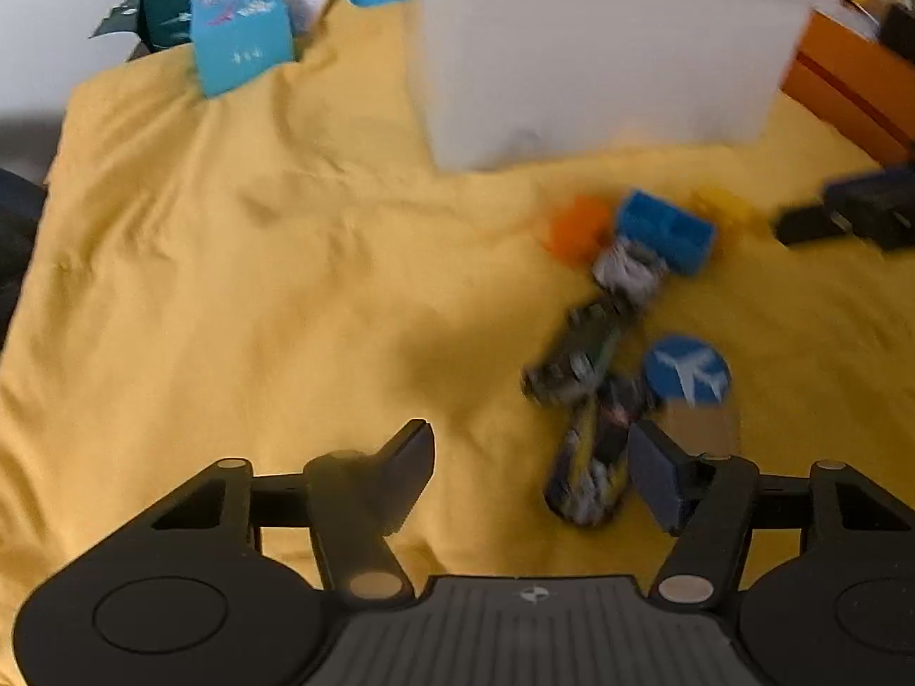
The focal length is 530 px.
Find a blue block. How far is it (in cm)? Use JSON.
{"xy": [668, 230], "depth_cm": 25.0}
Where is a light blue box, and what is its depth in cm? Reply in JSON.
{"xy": [244, 34], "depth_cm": 31.2}
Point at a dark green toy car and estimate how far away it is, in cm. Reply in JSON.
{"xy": [575, 349], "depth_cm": 20.0}
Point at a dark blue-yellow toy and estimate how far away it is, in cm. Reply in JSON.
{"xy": [589, 466], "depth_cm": 17.5}
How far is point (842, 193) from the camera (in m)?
0.223
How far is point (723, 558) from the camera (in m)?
0.065
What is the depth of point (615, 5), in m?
0.223
